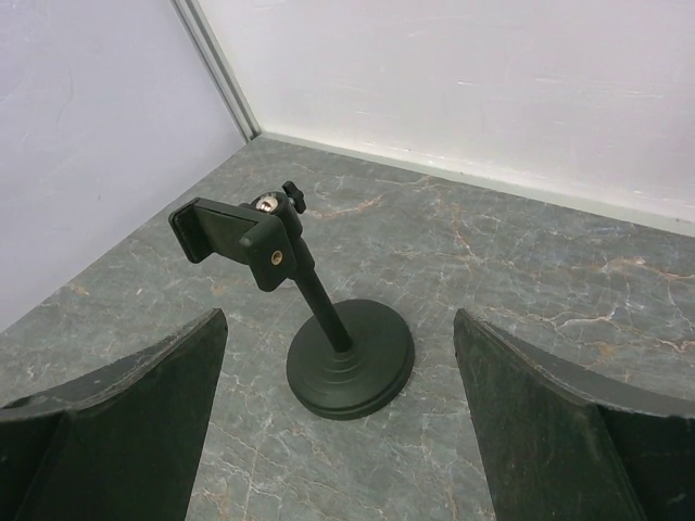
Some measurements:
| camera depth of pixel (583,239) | 0.382 m |
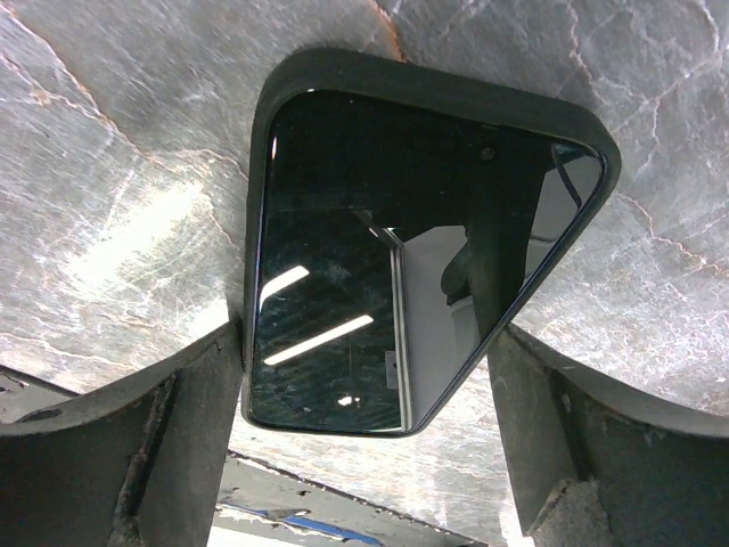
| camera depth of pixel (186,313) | 0.143 m |
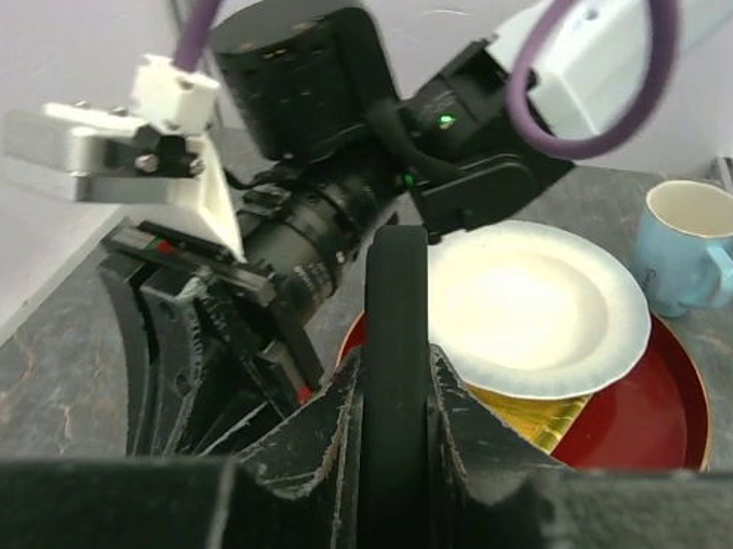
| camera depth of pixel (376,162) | 0.278 m |
